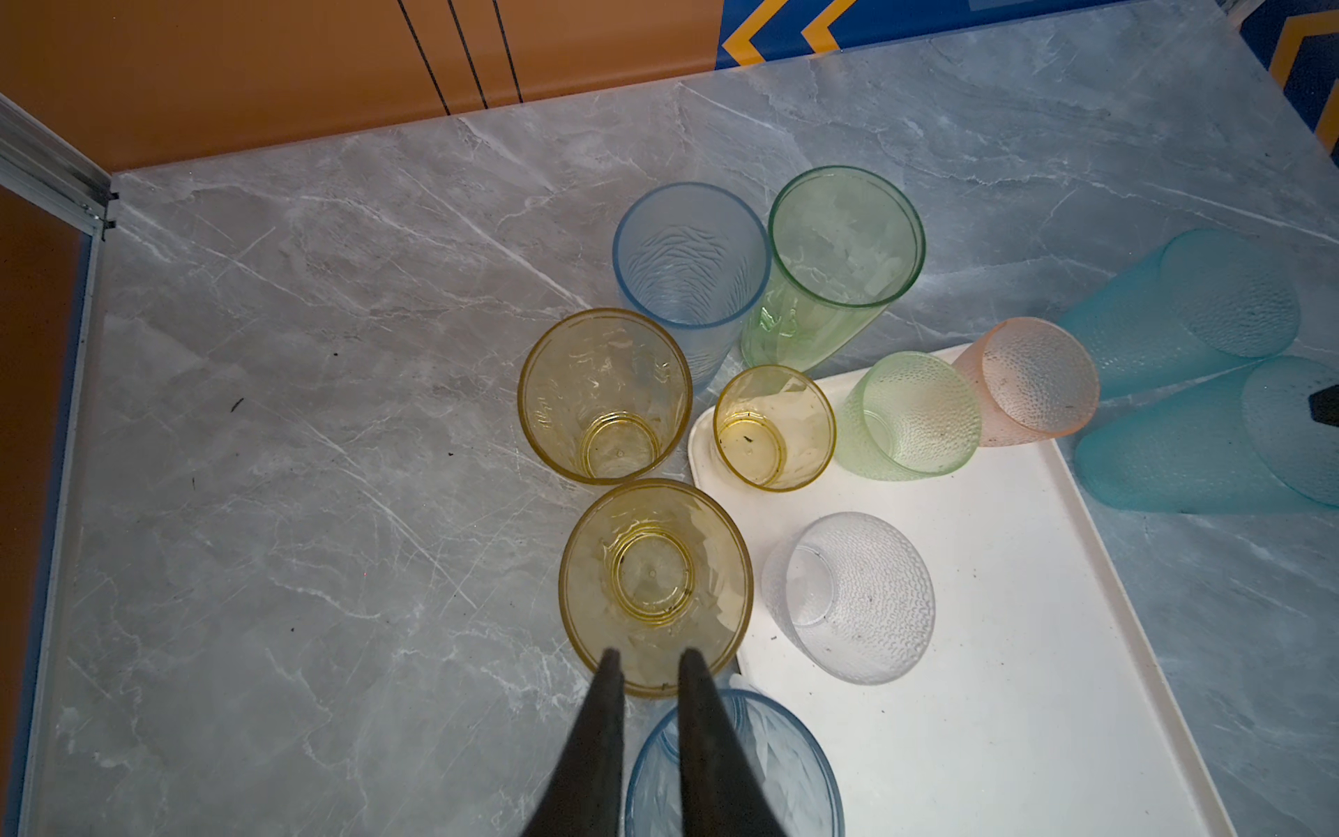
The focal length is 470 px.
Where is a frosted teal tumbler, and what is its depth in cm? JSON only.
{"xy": [1211, 463], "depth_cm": 27.1}
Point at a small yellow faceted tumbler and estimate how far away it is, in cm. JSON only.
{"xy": [774, 411], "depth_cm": 34.2}
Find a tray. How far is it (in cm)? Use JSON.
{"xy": [1029, 734], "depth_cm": 30.7}
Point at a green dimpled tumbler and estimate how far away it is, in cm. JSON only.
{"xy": [876, 259], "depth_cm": 27.2}
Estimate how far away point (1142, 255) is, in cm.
41.2
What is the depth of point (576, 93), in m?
0.476
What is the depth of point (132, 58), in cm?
37.1
